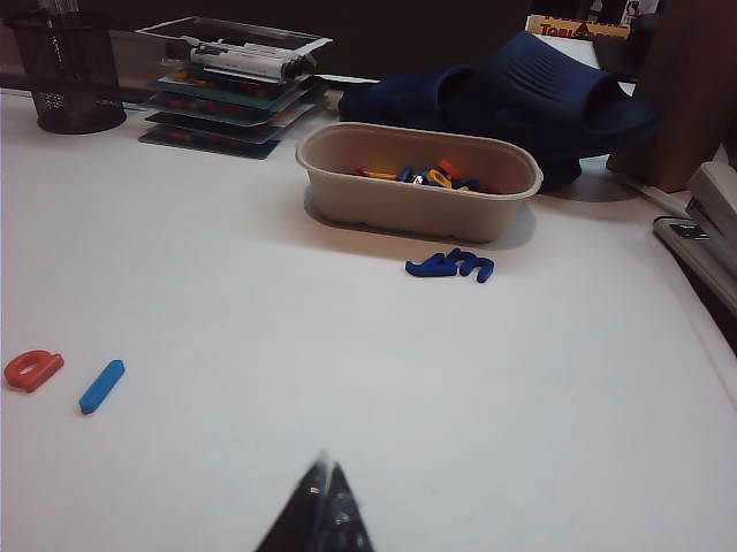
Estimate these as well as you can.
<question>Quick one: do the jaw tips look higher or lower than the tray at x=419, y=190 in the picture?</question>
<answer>lower</answer>
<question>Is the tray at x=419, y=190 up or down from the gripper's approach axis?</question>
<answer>down</answer>
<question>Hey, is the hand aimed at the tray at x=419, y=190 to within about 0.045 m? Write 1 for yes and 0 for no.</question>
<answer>0</answer>
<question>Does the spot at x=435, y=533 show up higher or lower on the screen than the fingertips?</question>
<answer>lower</answer>
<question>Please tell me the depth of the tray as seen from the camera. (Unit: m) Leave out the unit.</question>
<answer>0.373</answer>
